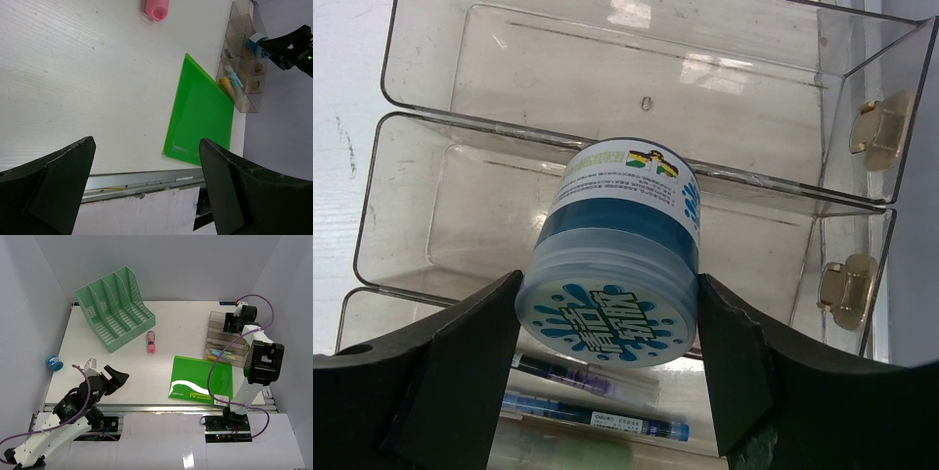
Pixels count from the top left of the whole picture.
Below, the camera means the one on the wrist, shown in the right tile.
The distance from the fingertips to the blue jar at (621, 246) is 1.4 inches.
